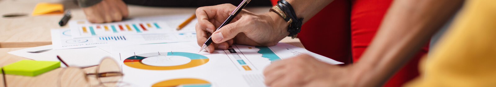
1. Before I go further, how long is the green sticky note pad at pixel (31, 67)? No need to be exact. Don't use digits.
Three inches.
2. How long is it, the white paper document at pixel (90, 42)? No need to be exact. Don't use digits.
Eleven inches.
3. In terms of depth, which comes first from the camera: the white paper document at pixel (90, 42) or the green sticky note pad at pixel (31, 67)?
The green sticky note pad.
